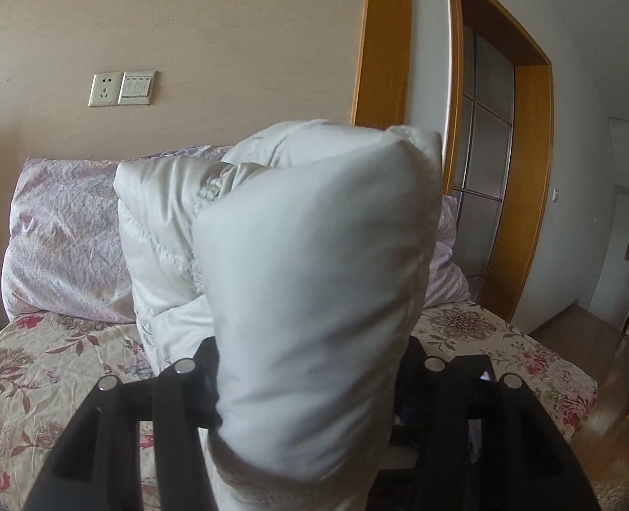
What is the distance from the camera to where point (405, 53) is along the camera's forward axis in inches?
24.88

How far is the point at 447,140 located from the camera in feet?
2.600

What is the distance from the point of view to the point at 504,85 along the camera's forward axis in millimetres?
1175

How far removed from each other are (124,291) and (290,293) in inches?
18.81

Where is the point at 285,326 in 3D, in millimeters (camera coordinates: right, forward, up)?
(-7, 65, -17)

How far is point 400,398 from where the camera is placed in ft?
0.251

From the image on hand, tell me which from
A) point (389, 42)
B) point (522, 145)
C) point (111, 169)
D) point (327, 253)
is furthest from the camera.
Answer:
point (522, 145)

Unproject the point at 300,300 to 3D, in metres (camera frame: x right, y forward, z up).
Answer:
(-0.003, 0.065, -0.011)

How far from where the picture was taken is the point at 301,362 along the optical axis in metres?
0.065

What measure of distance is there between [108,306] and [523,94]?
2195 mm

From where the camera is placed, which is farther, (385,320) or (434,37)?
(434,37)

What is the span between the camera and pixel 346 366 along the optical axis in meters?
0.065

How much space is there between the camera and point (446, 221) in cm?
74.3

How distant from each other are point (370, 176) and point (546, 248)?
6.633 feet

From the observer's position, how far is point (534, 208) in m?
1.247

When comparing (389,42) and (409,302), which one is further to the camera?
(389,42)

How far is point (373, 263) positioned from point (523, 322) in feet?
7.203

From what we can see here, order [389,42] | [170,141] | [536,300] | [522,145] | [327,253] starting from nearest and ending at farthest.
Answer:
[327,253], [170,141], [389,42], [522,145], [536,300]

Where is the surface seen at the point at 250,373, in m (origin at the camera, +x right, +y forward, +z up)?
(-0.017, 0.067, -0.031)

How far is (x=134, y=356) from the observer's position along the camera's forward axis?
0.354m

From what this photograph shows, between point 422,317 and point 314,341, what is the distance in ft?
2.082

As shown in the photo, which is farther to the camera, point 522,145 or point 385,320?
point 522,145

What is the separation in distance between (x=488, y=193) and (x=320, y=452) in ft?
5.734
